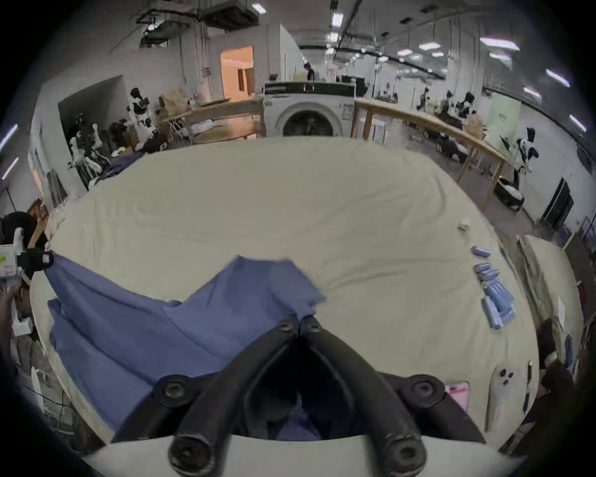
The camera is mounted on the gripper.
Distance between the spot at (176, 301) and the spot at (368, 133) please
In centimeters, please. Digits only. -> 134.6
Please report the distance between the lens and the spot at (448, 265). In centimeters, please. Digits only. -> 26.6
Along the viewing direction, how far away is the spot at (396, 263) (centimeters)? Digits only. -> 27.2
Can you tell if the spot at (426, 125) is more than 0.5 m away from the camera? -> yes
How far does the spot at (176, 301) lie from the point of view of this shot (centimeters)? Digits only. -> 21.9
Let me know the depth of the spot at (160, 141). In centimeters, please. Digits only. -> 245.4
